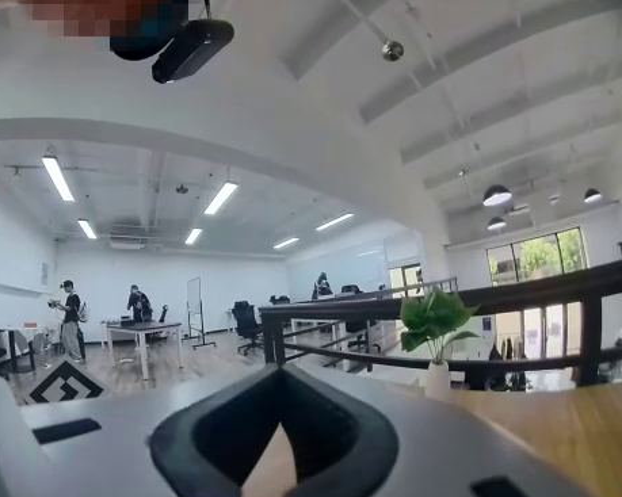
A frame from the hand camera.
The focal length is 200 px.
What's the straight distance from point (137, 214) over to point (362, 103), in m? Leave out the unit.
4.77
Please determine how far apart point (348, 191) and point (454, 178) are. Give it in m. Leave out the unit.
3.74
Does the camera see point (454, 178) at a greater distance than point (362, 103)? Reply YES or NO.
YES
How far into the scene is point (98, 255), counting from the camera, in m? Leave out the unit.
3.44
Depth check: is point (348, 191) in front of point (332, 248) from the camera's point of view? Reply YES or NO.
YES
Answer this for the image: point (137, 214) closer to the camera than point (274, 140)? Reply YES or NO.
NO
